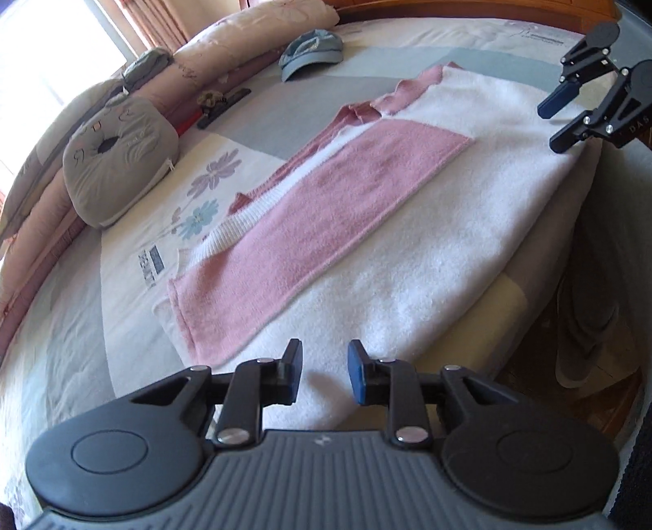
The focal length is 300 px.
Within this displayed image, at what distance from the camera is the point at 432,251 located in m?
0.200

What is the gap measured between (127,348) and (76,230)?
2.270 ft

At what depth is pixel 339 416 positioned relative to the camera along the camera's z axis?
0.158m

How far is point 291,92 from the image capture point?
0.538 m

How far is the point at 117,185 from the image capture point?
0.527 m

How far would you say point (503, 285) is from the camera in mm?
186

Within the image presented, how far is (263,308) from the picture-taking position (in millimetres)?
227

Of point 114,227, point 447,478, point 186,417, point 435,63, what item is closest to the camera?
point 447,478

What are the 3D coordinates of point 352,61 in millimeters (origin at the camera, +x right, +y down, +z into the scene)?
(64, -468, 541)

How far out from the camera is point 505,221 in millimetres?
187

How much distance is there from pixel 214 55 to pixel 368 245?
2.767 feet

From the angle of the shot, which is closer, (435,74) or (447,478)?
(447,478)

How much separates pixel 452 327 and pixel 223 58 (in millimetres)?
922

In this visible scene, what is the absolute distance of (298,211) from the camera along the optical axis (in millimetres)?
266

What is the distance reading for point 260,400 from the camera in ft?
0.257

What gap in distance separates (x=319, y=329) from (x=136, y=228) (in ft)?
1.522

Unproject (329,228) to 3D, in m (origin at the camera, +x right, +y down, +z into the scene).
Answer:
(0.005, -0.038, 0.240)

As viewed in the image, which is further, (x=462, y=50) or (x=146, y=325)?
(x=462, y=50)

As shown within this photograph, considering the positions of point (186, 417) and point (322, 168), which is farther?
point (322, 168)

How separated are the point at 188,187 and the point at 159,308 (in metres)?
0.283

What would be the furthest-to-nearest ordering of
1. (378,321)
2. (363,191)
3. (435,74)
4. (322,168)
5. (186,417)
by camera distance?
(435,74)
(322,168)
(363,191)
(378,321)
(186,417)

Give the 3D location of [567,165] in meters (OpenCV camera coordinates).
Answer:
(0.203, -0.091, 0.178)

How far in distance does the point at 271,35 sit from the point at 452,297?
0.973m
